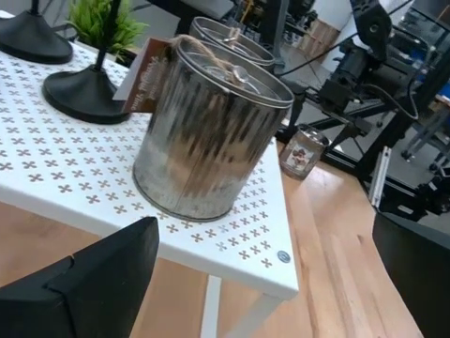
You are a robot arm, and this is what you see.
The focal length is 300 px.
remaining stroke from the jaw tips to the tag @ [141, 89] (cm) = 9.7
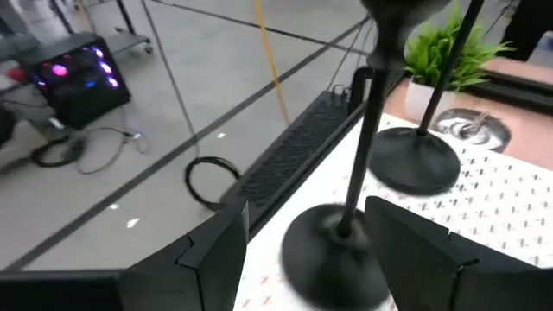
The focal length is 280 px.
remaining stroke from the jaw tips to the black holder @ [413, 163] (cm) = 8.9
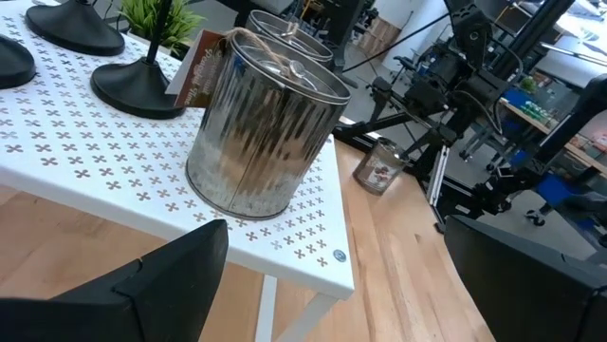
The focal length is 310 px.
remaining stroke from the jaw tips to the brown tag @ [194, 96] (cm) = 9.9
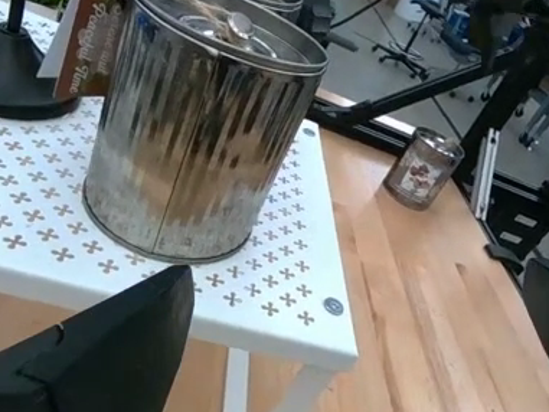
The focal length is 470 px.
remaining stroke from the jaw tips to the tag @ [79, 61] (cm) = 8.6
